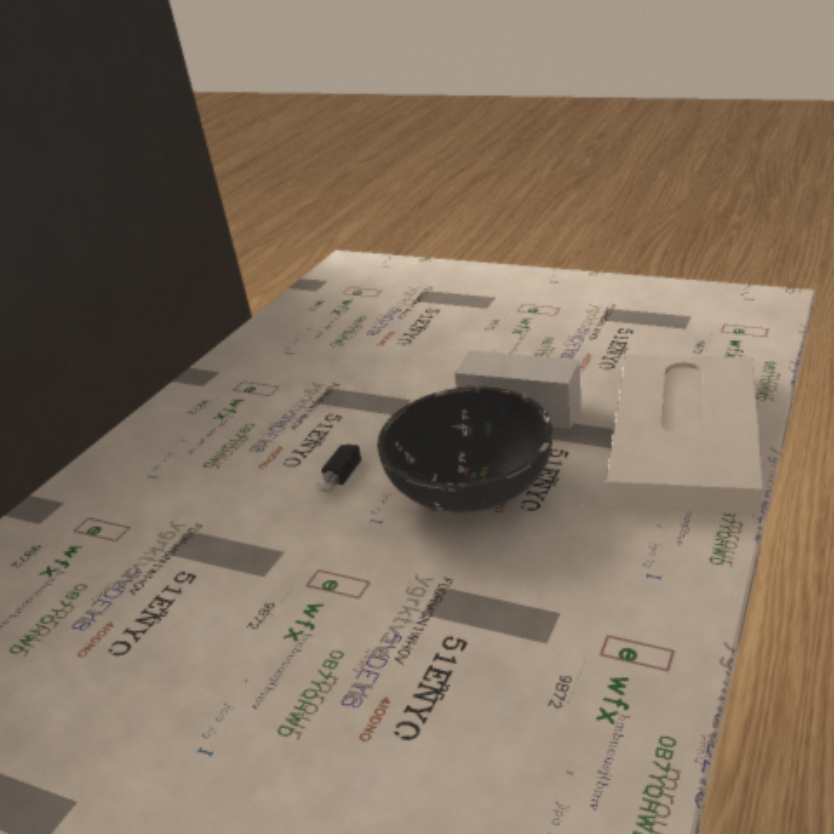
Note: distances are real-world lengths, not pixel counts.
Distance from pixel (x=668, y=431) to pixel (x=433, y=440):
0.184 metres
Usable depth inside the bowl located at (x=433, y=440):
0.048 metres
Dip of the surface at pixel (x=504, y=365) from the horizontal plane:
0°
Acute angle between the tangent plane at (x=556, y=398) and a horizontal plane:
90°
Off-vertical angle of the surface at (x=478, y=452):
60°
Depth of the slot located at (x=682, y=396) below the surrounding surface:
0.005 metres
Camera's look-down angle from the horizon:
33°
